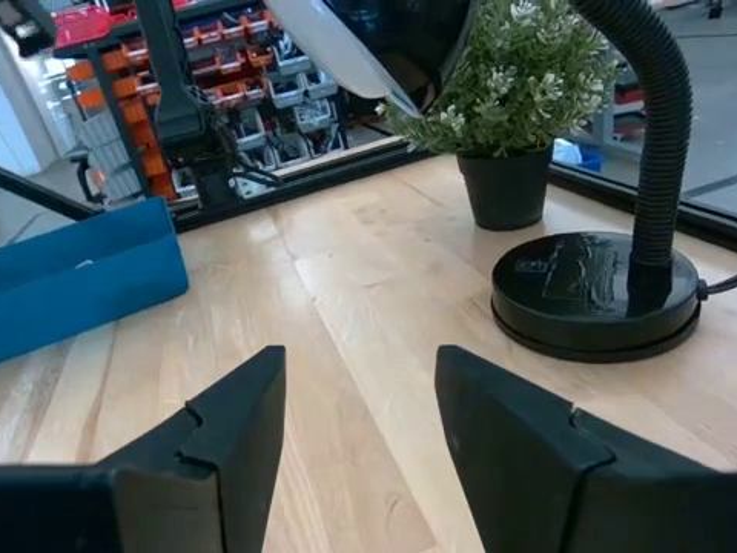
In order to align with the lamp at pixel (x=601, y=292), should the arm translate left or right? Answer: right
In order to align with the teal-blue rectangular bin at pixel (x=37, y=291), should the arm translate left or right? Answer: left
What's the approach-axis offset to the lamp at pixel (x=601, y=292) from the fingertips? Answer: 19.3 cm
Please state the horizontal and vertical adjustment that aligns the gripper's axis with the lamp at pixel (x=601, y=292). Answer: right: 17.1 cm, down: 6.1 cm
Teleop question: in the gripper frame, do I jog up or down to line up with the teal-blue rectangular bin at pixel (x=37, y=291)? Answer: down
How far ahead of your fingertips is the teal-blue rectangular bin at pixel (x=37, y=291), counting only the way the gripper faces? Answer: 33.4 cm
